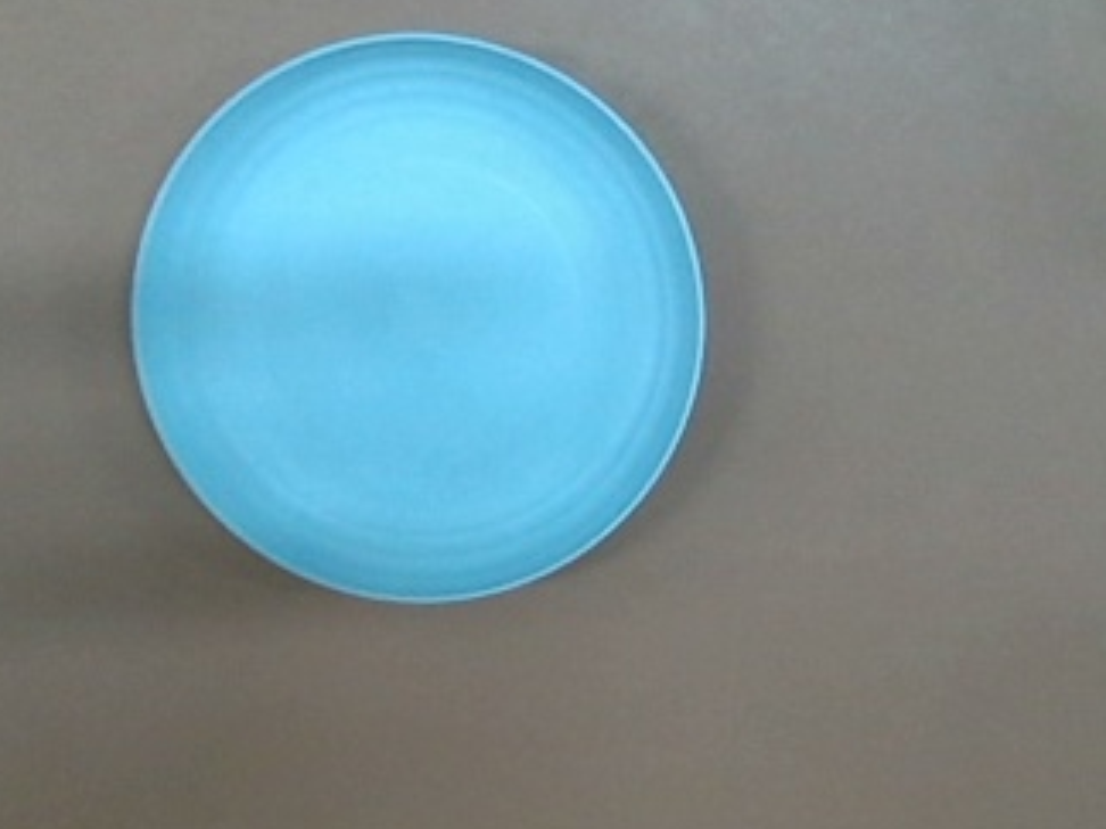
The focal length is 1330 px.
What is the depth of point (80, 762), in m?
0.534
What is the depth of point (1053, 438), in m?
0.481
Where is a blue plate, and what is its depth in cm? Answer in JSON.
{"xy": [418, 281], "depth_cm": 47.8}
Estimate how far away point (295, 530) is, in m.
0.499
